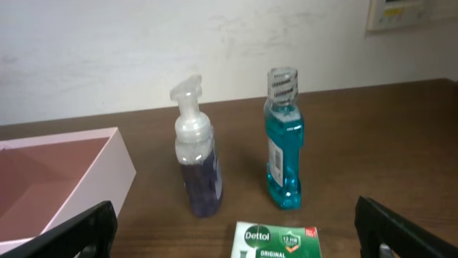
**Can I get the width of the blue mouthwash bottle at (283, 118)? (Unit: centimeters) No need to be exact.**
4

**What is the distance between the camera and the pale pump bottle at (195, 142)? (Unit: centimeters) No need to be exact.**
25

